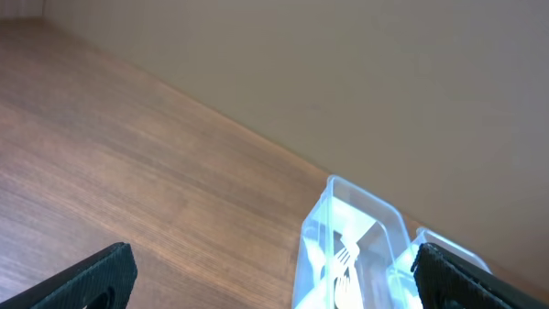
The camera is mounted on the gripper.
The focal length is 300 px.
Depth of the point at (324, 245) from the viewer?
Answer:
332 mm
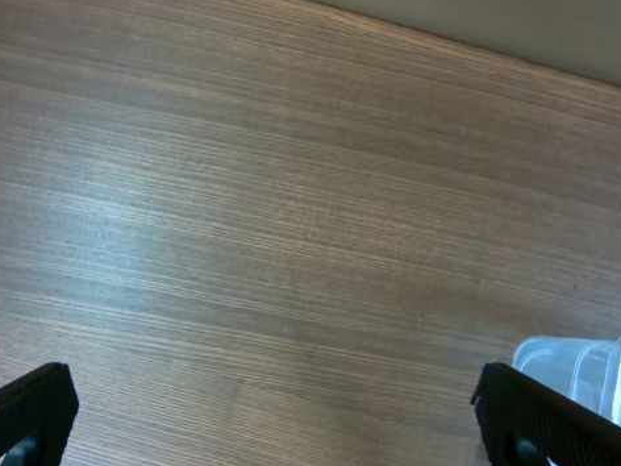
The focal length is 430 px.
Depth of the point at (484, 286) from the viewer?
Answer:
311 mm
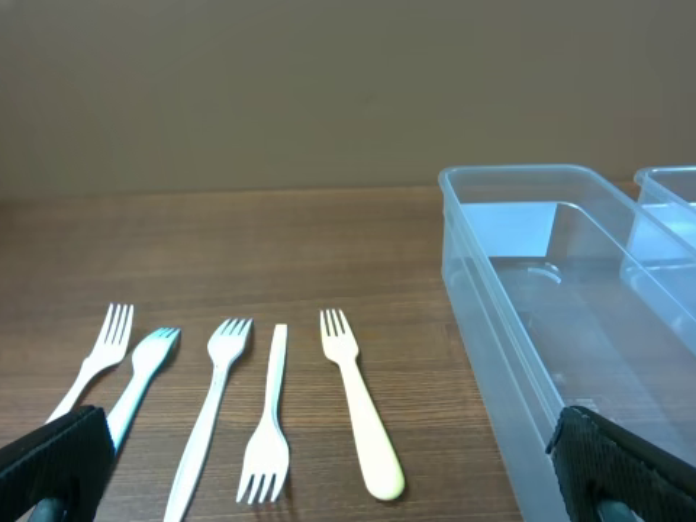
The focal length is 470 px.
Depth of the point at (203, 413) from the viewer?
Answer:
307 mm
